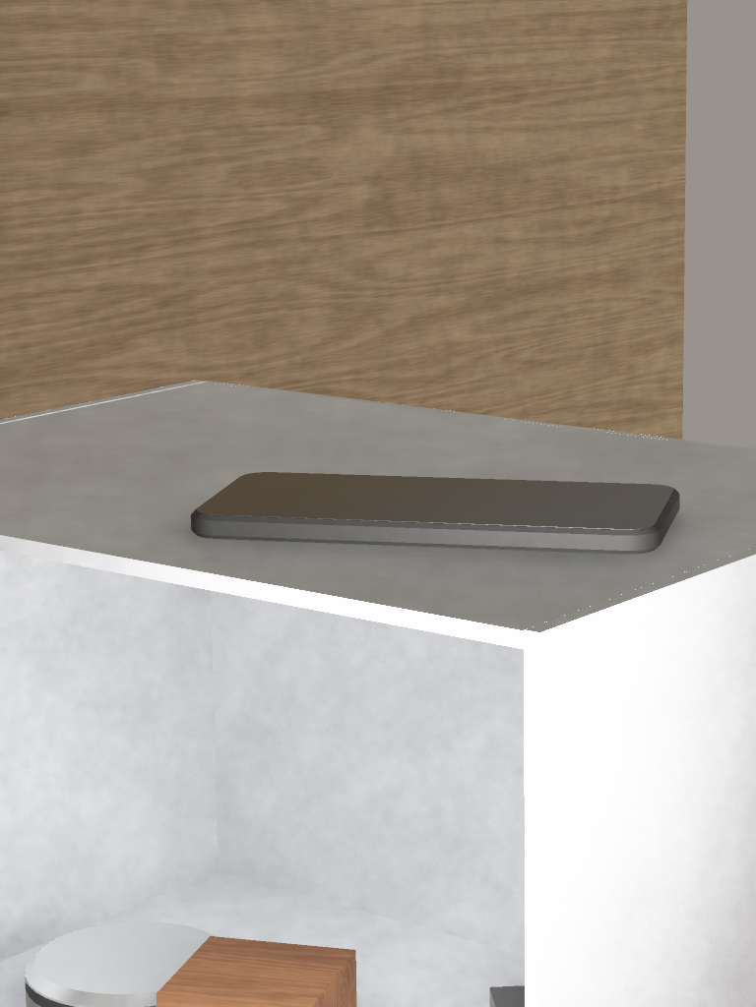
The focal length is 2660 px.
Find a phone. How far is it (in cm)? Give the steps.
Pixel: (440, 512)
Edges: (202, 505), (673, 520)
Span in the image = √((673 - 202)² + (520 - 505)²) = 471 px
Physical span ≈ 16.0 cm
Distance from the camera = focal length · physical span / span in the image = 2660 · 16.0 / 471 = 90.4 cm
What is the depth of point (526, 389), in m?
5.963
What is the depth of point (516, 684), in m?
1.126
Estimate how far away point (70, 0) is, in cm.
486.4
